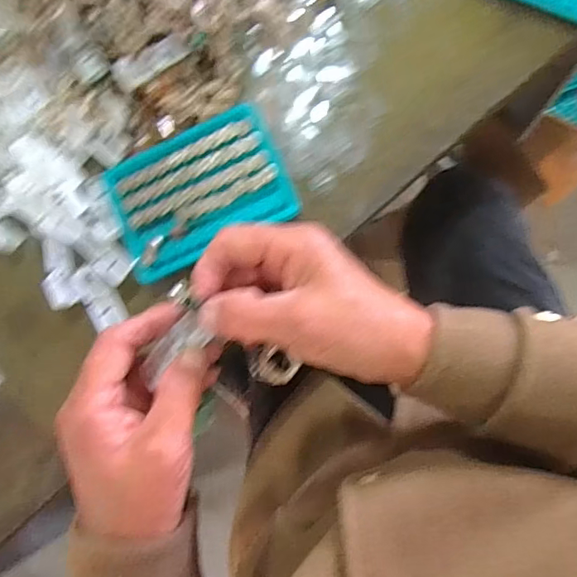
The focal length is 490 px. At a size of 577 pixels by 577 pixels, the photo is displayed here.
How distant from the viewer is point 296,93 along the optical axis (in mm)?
379

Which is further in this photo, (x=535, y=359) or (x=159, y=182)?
(x=159, y=182)

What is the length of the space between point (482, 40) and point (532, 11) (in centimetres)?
4.0

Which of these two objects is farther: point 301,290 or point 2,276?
point 2,276

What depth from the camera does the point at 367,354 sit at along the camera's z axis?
0.236 metres

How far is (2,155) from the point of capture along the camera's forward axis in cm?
38.7

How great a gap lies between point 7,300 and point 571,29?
0.473m

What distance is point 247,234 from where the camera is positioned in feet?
0.826

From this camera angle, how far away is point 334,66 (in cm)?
38.1

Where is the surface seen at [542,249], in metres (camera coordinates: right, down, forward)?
(0.541, -0.082, 1.027)

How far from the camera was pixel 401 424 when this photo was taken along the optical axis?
1.217 ft

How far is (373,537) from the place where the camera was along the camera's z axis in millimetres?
228

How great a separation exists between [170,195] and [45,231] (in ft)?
0.316

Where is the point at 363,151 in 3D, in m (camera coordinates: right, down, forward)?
(0.057, -0.103, 0.370)

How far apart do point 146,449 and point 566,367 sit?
208mm

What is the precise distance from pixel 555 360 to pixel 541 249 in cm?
90.2

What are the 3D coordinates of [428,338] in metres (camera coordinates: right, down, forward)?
(0.069, 0.025, 0.238)

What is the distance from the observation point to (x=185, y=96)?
1.231ft

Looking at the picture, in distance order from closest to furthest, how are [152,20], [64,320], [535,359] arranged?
1. [535,359]
2. [152,20]
3. [64,320]

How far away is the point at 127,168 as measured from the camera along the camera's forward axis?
37.7 cm

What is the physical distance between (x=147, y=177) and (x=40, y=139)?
0.085m

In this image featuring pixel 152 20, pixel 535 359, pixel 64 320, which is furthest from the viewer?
pixel 64 320

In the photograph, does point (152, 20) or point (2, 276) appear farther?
point (2, 276)
